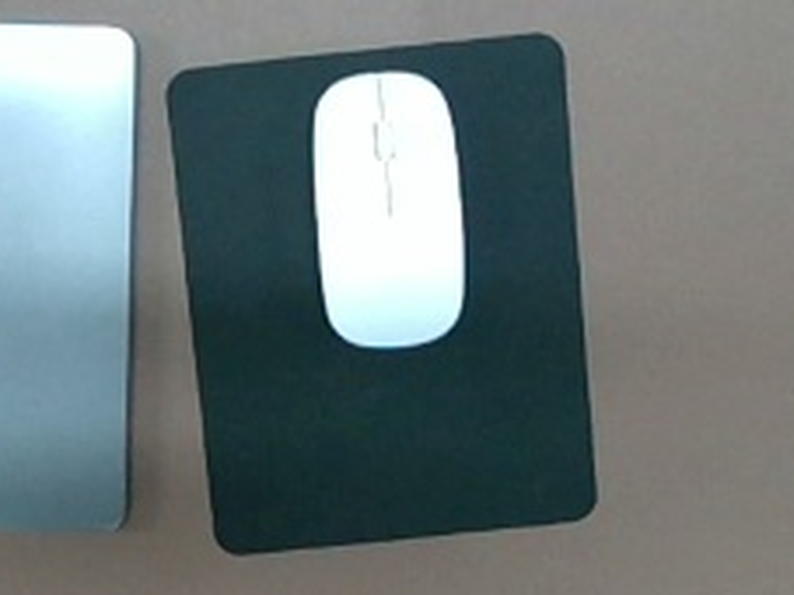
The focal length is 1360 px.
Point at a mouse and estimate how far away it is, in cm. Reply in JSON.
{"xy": [390, 194], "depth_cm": 55.9}
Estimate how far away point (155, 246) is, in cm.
56.4
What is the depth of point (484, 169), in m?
0.559
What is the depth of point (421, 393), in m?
0.569
